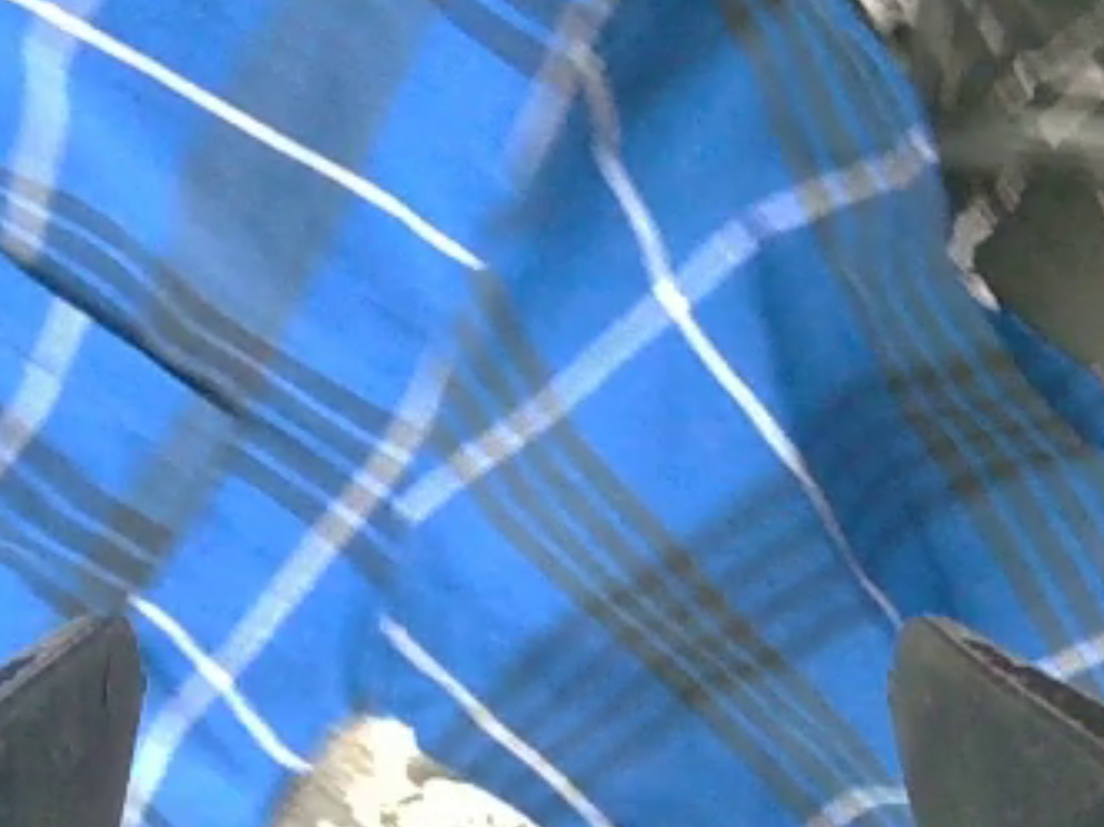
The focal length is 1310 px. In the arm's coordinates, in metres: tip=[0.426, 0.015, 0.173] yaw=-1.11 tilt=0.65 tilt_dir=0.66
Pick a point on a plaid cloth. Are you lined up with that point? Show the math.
Plaid cloth: at (271, 158)
Spot straight below the gripper: (617, 406)
Error right in the image ≈ -0.080 m
Error up in the image ≈ 0.054 m
Image right, in the arm's axes = (cos(yaw), sin(yaw)) = (cos(-1.11), sin(-1.11)) = (0.445, -0.896)
Image up, in the arm's axes = (-sin(yaw), cos(yaw)) = (0.896, 0.445)
Move = error right · image right + error up · image up = -0.080 · (0.445, -0.896) + 0.054 · (0.896, 0.445) = (0.013, 0.096) m
Target = tip + move = (0.426, 0.015) + (0.013, 0.096) = (0.439, 0.111) m
Length of the move = √(0.013² + 0.096²) = 0.097 m
Lined up (within 0.02 m)? 0.097 ≥ 0.02, so no
